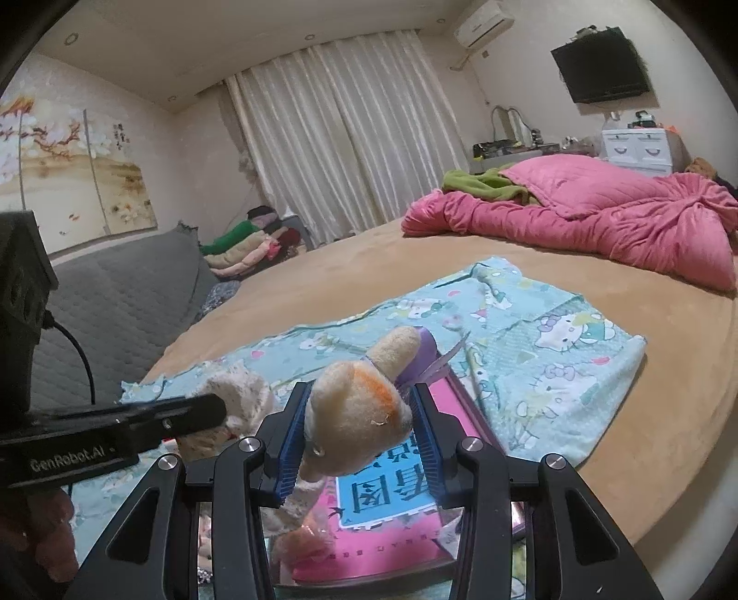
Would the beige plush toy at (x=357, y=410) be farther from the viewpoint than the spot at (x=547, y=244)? no
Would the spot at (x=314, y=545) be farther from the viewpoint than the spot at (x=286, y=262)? no
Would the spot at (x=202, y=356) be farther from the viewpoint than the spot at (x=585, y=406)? yes
